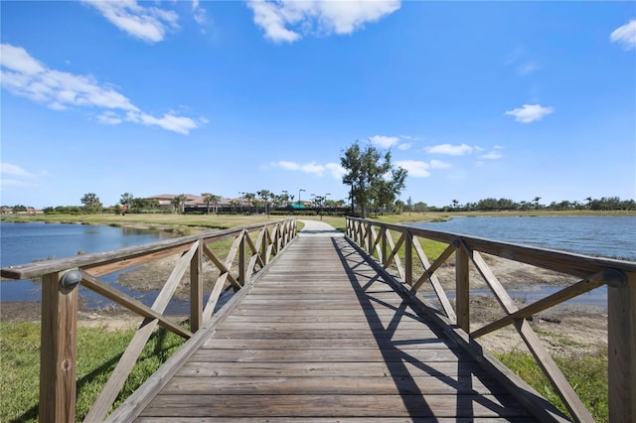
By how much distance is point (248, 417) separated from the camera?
1.86m

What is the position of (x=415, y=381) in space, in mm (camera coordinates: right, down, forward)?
(765, 1332, 2227)

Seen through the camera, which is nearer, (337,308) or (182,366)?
(182,366)

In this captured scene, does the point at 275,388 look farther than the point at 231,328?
No

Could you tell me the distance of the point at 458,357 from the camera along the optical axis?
2580mm

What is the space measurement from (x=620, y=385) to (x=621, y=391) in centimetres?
3

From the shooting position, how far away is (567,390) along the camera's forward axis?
173 cm

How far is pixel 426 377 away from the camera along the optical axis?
2.28 metres

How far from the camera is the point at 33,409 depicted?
275 cm

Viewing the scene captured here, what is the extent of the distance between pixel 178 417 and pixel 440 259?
2.81 metres

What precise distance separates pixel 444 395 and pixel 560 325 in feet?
22.4

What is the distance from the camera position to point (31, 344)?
5.02m

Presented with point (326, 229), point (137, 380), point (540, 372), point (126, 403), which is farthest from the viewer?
point (326, 229)

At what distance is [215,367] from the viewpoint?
2404 millimetres

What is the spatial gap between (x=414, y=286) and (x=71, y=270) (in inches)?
152

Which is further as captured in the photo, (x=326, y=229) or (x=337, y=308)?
(x=326, y=229)

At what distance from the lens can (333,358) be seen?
258 centimetres

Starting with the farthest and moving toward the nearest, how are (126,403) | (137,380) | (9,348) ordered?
(9,348) → (137,380) → (126,403)

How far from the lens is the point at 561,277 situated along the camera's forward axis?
11828 millimetres

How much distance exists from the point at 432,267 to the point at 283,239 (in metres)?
7.86

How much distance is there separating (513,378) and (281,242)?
8625 millimetres

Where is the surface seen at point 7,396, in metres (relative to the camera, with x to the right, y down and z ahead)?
(-3.26, 1.95, 2.99)

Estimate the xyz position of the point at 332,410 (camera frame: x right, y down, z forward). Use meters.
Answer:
(0.10, 1.34, 1.92)
